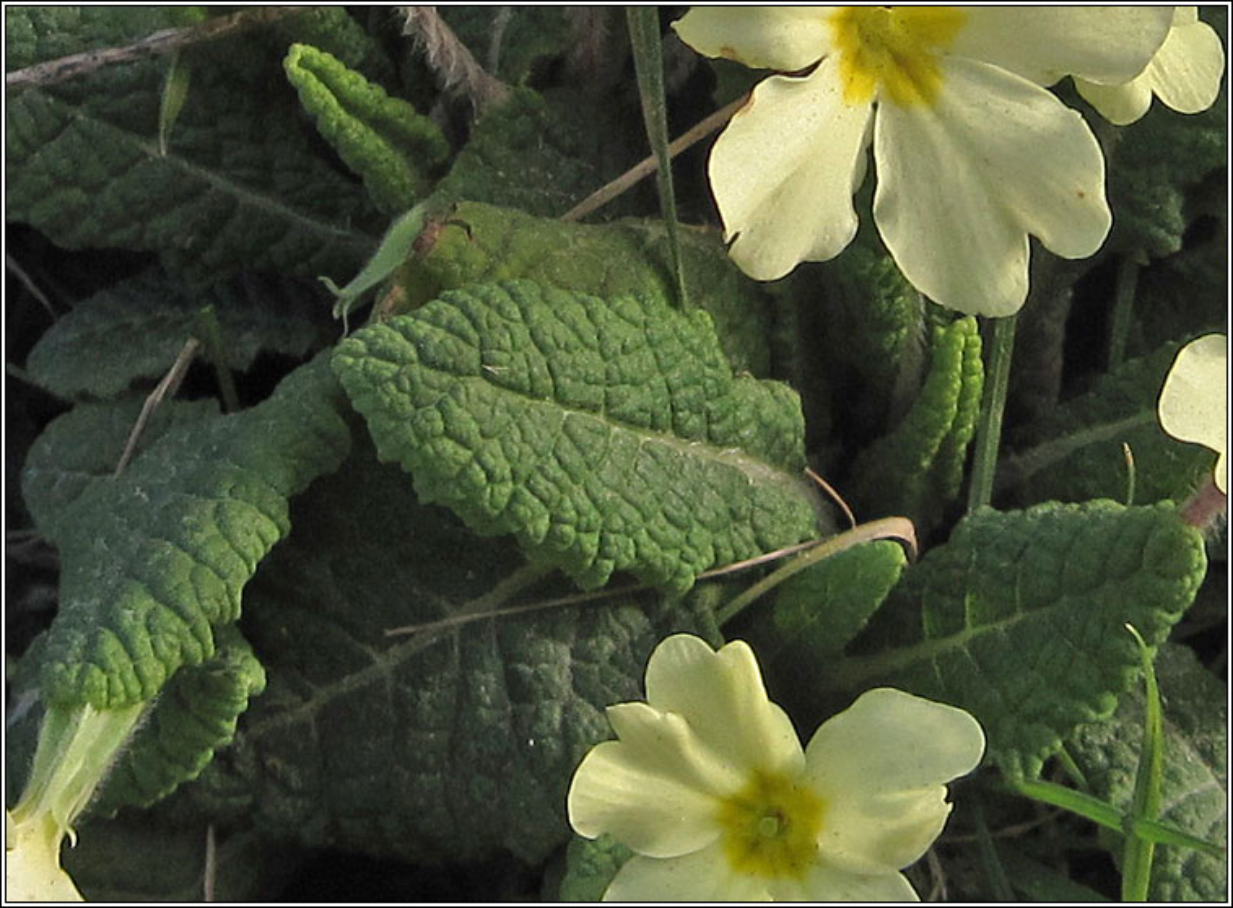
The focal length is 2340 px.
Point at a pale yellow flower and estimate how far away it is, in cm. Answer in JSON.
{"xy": [918, 134], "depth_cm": 17.0}
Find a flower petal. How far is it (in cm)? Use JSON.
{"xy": [984, 187], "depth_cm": 16.8}
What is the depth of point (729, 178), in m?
0.165
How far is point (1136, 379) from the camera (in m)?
0.205
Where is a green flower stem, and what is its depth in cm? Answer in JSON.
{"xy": [991, 412], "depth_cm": 19.3}
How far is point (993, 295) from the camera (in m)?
0.169
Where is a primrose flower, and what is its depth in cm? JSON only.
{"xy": [765, 788], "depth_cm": 17.3}
